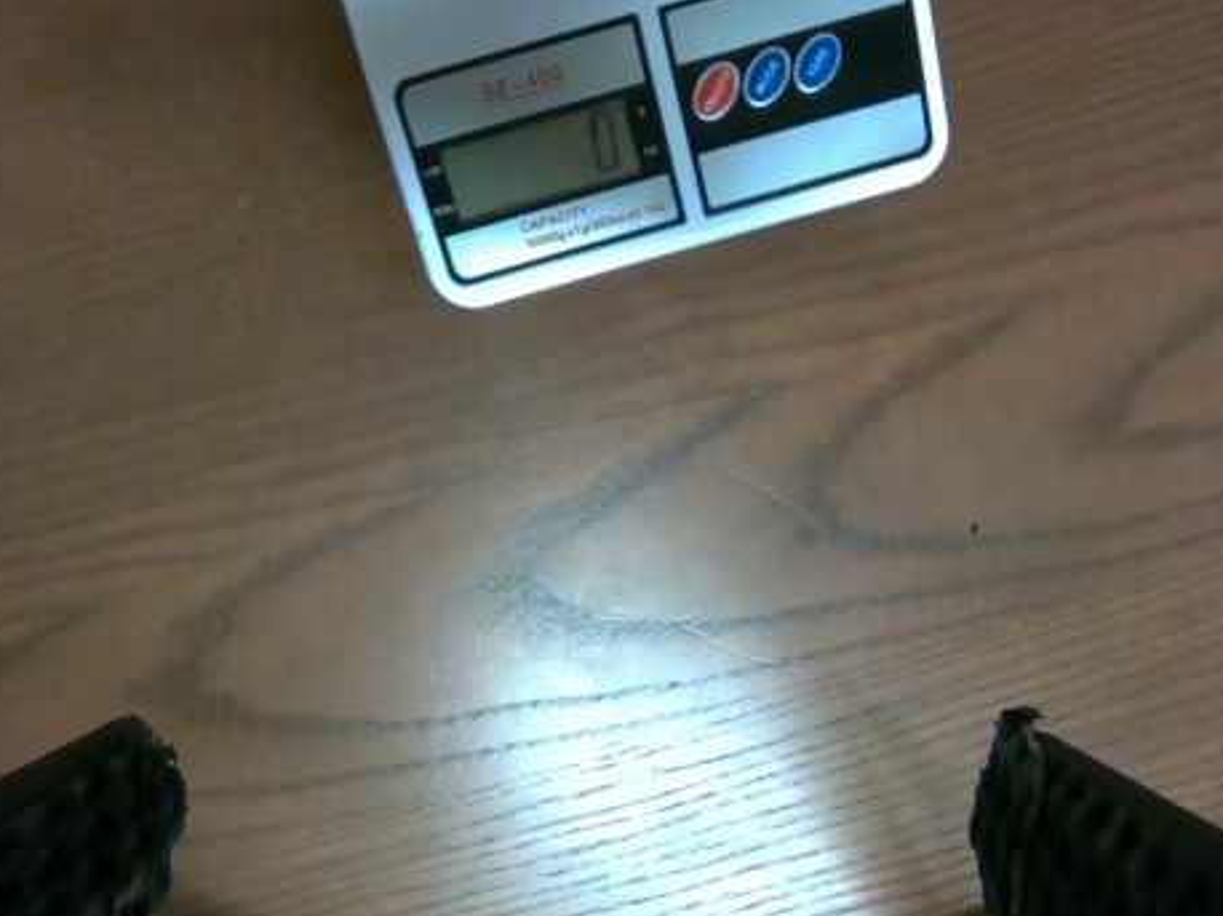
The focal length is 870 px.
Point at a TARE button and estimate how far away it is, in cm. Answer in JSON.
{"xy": [821, 57], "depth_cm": 23.4}
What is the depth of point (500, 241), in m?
0.24
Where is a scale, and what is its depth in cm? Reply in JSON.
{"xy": [623, 126], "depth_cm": 23.5}
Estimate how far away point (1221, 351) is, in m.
0.27
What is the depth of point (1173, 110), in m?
0.26
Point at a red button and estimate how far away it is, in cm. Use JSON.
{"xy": [719, 86], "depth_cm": 23.4}
